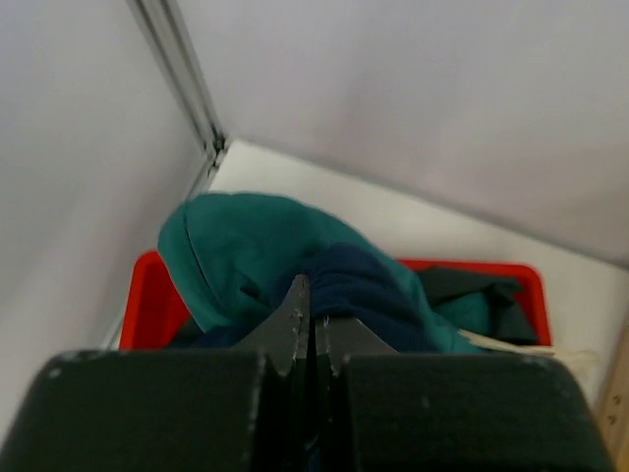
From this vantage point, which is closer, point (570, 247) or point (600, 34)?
point (600, 34)

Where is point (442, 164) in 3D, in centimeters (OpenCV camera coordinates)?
(15.0, -8.2, 43.1)

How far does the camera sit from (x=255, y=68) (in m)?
0.403

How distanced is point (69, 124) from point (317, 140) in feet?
0.860

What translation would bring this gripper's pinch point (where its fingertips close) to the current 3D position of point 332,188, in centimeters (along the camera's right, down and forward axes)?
(3.3, -8.3, 36.7)

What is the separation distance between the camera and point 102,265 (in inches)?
17.35

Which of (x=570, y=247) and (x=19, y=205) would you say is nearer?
(x=19, y=205)

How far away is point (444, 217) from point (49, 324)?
470 mm

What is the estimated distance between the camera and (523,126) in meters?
0.339

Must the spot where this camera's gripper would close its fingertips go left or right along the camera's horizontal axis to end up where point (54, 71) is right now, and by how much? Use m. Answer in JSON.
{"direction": "left", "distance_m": 0.195}

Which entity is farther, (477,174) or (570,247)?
(570,247)

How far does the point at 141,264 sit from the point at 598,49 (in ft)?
1.414

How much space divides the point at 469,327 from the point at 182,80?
40.8 cm

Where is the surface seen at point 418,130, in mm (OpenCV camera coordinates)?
(112, -110, 395)

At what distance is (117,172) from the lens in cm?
41.1

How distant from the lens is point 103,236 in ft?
1.394

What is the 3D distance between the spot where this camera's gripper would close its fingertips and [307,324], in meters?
0.055

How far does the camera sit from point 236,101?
0.471m

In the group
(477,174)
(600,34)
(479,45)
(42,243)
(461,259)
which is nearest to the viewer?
(600,34)

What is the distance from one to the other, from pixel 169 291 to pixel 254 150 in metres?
0.220

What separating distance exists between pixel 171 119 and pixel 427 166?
31.5 cm

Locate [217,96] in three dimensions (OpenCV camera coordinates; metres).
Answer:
(-0.113, -0.173, 0.477)

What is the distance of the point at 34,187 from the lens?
0.316m

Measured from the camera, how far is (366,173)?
506 mm

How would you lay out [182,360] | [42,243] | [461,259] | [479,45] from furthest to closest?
[461,259] > [42,243] > [479,45] > [182,360]

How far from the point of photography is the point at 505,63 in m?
0.289

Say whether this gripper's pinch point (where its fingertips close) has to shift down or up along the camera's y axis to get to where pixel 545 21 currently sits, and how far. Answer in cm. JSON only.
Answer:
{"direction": "up", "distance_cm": 16.1}
